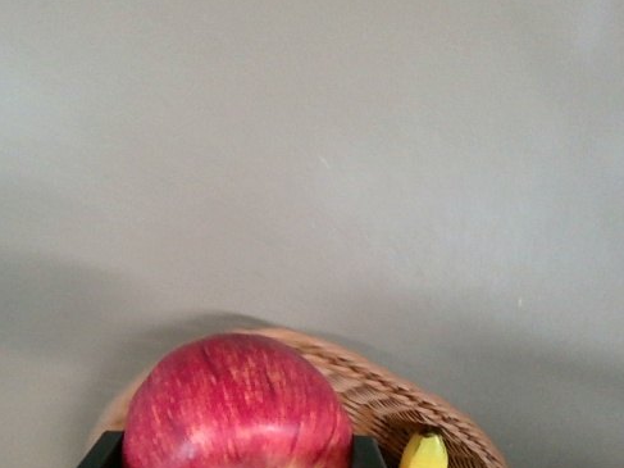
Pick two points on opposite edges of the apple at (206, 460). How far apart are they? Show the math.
Actual span: about 6.2 cm
Edge pixels: (123, 460), (349, 460)
Span in pixels = 349 - 123 = 226 px
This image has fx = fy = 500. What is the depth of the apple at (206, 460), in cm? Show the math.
Depth = focal length * actual span / span in pixels = 500 * 6.2 / 226 = 13.7 cm
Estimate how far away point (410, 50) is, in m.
0.387
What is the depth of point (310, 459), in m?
0.130
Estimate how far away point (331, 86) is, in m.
0.386
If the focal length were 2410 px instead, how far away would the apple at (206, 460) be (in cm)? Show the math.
Depth = focal length * actual span / span in pixels = 2410 * 6.2 / 226 = 66.1 cm
